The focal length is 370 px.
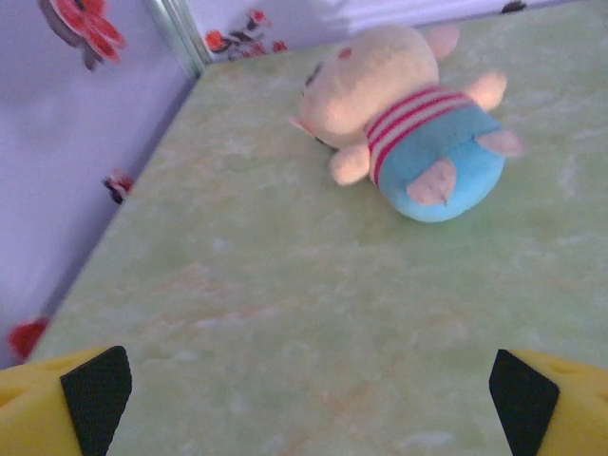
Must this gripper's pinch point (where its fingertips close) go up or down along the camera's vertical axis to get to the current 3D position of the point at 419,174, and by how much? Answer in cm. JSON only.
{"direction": "up", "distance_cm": 6.2}

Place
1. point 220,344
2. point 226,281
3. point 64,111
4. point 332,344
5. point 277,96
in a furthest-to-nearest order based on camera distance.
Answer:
point 277,96 → point 64,111 → point 226,281 → point 220,344 → point 332,344

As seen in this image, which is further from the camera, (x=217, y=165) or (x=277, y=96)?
(x=277, y=96)

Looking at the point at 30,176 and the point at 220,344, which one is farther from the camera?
the point at 30,176

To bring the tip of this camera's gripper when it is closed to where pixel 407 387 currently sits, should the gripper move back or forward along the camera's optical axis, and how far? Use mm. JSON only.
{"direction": "forward", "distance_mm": 112}

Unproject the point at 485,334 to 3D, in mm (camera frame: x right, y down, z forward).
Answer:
(105, 62, 213)

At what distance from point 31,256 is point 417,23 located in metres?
0.486

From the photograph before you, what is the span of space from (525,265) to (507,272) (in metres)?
0.012

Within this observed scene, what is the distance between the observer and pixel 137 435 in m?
0.232

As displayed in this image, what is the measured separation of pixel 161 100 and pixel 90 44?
11.0 centimetres

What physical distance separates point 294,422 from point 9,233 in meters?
0.280

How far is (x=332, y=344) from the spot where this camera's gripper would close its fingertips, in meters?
0.147

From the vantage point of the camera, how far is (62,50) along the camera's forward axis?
1.165 ft

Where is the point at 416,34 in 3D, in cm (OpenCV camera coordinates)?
(8.4, -14.4, 27.7)

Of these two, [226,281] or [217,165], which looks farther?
[217,165]

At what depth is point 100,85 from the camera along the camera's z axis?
0.396 m

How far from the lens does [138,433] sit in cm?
23.2

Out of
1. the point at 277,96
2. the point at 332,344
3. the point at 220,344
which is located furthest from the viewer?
the point at 277,96

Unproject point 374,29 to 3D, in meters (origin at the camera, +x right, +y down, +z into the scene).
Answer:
(0.053, -0.149, 0.280)

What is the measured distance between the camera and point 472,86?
0.257 m

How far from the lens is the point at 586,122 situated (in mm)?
287

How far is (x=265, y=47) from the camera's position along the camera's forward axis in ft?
1.694

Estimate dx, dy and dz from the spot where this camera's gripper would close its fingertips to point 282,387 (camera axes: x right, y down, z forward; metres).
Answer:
(-0.014, 0.067, 0.131)

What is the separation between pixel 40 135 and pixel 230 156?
0.170 metres

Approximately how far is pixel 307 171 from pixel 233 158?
0.088 m

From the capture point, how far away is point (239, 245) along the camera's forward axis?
0.305 m

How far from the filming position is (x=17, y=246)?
0.314 meters
